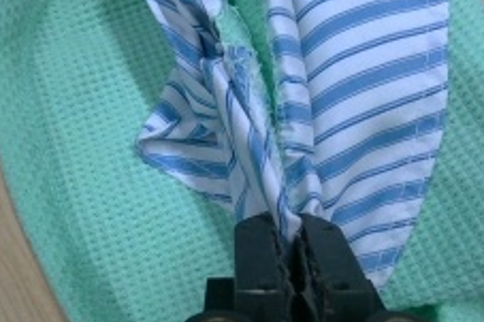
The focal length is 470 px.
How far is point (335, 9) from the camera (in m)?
0.111
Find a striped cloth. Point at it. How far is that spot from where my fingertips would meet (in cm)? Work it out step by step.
Where the fingertips would meet: at (281, 250), depth ≈ 11.2 cm
Striped cloth: at (331, 161), depth ≈ 10.6 cm
Ahead = object depth - fingertip depth = 10.6 - 11.2 = -0.6 cm
Right of the fingertips ≈ 1.1 cm
Down from the fingertips ≈ -2.1 cm
Straight-line distance = √(ahead² + right² + down²) = √((-0.6)² + 1.1² + (-2.1)²) = 2.4 cm
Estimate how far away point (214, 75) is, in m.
0.099
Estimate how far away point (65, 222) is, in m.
0.122
